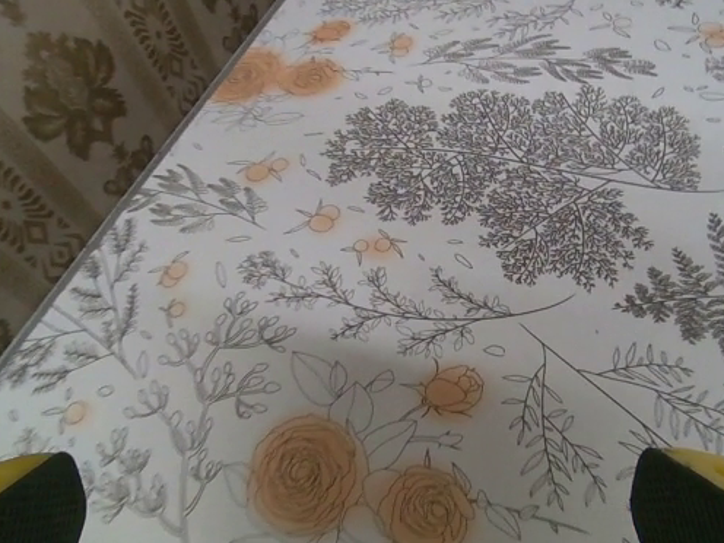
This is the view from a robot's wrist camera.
How far into the scene is the spot at (721, 367), counting from the camera? Report lengths in cm. Around 18.0 centimetres.
The spot at (456, 102) or the spot at (710, 257): which one is farther away from the camera? That would be the spot at (456, 102).
Find the depth of the spot at (41, 527). Report lengths in cm. It's about 8.1 centimetres away.
What depth does the camera see the spot at (691, 24) at? Report lengths in cm. The depth is 26.5 centimetres.
